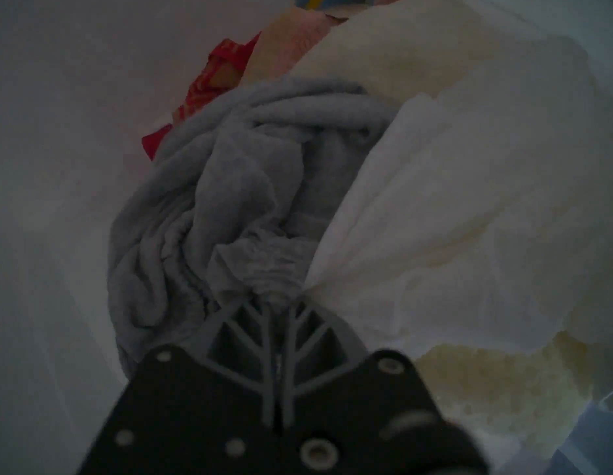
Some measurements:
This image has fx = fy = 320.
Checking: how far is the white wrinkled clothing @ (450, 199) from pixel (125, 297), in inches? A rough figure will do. 6 inches
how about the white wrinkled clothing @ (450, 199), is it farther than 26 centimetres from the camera no
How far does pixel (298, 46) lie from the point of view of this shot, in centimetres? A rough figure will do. 21 centimetres
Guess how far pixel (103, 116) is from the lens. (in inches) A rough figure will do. 13 inches
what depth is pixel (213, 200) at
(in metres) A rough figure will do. 0.14 metres
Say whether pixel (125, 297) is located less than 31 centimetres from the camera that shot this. yes
